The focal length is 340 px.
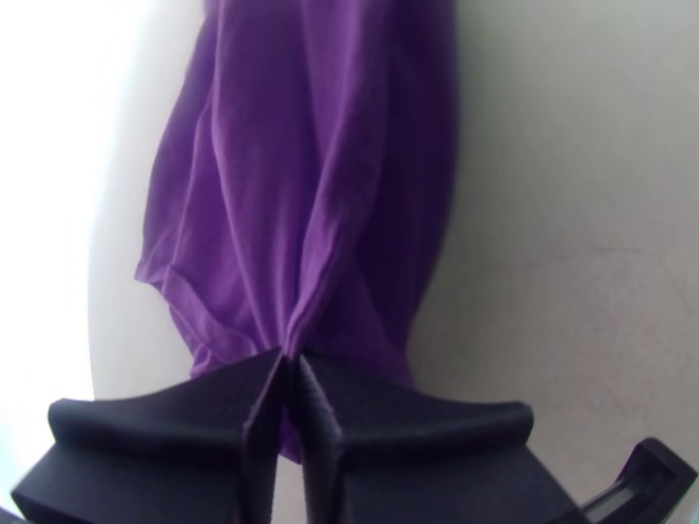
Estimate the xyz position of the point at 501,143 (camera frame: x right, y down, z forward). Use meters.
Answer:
(0.069, -0.052, 0.132)

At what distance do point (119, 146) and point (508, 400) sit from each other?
1.462ft

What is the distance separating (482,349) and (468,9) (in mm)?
170

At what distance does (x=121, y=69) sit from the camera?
0.352m

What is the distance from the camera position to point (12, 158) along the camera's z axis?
0.308 meters

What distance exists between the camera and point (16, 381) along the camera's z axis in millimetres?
322

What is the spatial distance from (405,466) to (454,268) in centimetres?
11.1

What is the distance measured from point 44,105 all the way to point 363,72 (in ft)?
1.908

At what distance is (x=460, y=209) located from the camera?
0.141 m

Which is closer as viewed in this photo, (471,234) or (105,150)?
(471,234)

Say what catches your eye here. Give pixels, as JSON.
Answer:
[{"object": "t-shirt", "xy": [282, 174]}]

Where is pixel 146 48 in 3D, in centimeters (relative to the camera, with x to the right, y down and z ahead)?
(-25.1, -29.0, 31.5)

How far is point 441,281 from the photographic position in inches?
5.67

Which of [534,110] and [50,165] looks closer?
[534,110]

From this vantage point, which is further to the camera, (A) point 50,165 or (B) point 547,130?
(A) point 50,165

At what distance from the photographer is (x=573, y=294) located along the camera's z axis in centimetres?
11.6

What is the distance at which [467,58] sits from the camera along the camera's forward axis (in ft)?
0.450

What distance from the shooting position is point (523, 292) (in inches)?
5.00
